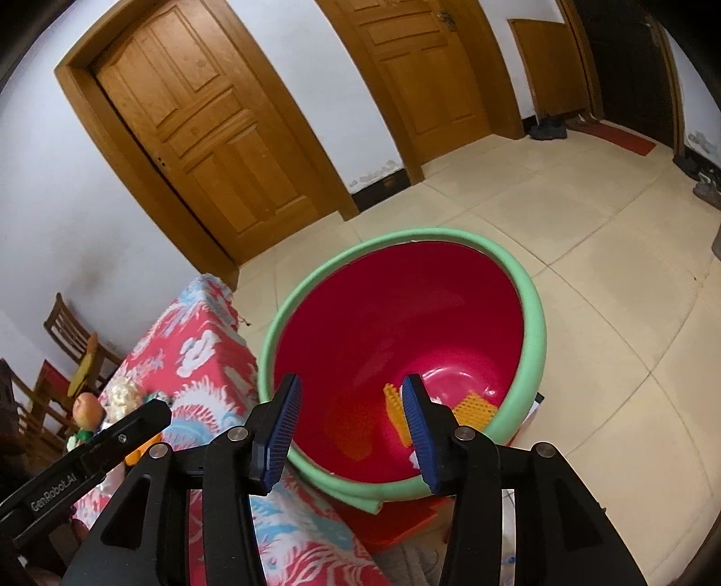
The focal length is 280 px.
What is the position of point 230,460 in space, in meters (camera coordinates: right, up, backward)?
(-0.035, -0.042, -0.064)

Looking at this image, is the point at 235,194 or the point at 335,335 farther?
the point at 235,194

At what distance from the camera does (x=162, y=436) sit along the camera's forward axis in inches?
8.45

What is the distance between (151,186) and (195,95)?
58.0 centimetres

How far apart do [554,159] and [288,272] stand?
166.0 cm

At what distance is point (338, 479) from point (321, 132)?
4.716 ft

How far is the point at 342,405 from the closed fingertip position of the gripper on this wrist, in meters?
0.228

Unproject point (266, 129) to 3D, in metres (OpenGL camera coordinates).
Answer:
(-0.495, 1.006, -1.273)

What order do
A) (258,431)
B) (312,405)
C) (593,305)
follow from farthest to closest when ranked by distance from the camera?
(593,305) > (312,405) > (258,431)

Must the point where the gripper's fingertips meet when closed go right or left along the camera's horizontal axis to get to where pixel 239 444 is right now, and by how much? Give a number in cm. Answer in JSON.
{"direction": "left", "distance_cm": 3.5}

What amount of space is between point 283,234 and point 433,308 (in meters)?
1.585

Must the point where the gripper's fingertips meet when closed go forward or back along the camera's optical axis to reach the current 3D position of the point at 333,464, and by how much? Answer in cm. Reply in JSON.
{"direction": "forward", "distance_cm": 8.6}

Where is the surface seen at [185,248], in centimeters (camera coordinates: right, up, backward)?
(-97.4, 35.0, -137.0)

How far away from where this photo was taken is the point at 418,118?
1.424 metres

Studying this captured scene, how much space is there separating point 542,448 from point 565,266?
95.2 cm

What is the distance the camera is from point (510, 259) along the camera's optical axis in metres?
0.178

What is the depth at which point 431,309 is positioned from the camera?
1.104 ft

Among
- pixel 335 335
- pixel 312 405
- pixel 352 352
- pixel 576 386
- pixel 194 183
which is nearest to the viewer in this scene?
pixel 312 405

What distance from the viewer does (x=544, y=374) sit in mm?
583

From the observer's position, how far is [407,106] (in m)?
1.356

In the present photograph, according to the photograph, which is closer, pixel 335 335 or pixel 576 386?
pixel 335 335

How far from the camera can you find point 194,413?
0.701 ft

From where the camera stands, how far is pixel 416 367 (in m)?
0.417

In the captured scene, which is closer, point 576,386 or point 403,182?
point 576,386

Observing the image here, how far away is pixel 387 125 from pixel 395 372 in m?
1.350

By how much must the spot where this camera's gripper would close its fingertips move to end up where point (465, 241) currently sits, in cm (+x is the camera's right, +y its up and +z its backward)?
(9.5, 9.5, -9.4)

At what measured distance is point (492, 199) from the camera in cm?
111.3
